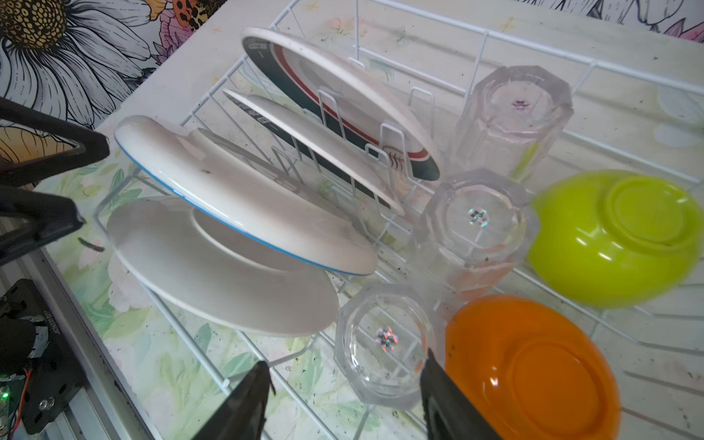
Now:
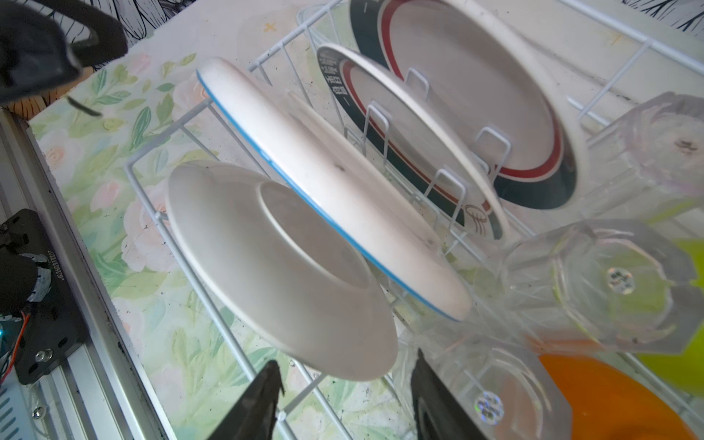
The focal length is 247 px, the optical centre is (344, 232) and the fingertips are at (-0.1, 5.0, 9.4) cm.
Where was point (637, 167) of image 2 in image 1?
[486, 128]
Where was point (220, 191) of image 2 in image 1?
[164, 219]
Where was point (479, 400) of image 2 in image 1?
[378, 334]
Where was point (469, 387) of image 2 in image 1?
[370, 328]
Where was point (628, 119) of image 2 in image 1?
[475, 95]
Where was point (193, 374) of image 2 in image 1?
[180, 392]
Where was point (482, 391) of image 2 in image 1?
[378, 328]
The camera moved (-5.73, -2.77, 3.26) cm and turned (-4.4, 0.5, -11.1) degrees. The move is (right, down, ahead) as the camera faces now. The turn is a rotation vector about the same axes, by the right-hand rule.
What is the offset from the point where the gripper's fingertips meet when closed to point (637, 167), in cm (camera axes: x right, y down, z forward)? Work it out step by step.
In image 1: (486, 128)
Lens distortion: small
Corrected for the turn = (486, 128) rotated by (4.4, -0.5, 11.1) degrees = (507, 136)
Shift in x = 507 - 637 = -130 px
Pixels from centre = 507 - 344 = 163 px
Depth = (focal length × move right - pixels from centre × move ahead) / shift = (247 × (-5.73) - 163 × 3.26) / (-130) = (-1415.31 - 531.38) / (-130) = -1946.69 / (-130) = 15.0 cm
Right of the camera = (x - centre x) × depth / focal length = (637 - 344) × 15.0 / 247 = 17.8 cm
Down from the camera = (y - centre y) × depth / focal length = (167 - 232) × 15.0 / 247 = -3.9 cm
Offset = (right, down, depth) - fingertips = (17.8, -3.9, 15.0) - (-0.1, 5.0, 9.4) = (17.9, -8.9, 5.6) cm
Between the fingers? no
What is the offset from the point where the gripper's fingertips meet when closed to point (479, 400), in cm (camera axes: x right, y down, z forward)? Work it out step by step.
In image 1: (378, 334)
Lens distortion: small
Corrected for the turn = (378, 334) rotated by (4.4, -0.5, 11.1) degrees = (357, 317)
Shift in x = 357 - 479 = -122 px
Pixels from centre = 357 - 344 = 13 px
Depth = (focal length × move right - pixels from centre × move ahead) / shift = (247 × (-5.73) - 13 × 3.26) / (-122) = (-1415.31 - 42.38) / (-122) = -1457.69 / (-122) = 11.9 cm
Right of the camera ≈ 6.5 cm
Down from the camera ≈ 7.5 cm
Offset = (right, down, depth) - fingertips = (6.5, 7.5, 11.9) - (-0.1, 5.0, 9.4) = (6.6, 2.5, 2.5) cm
Between the fingers? no
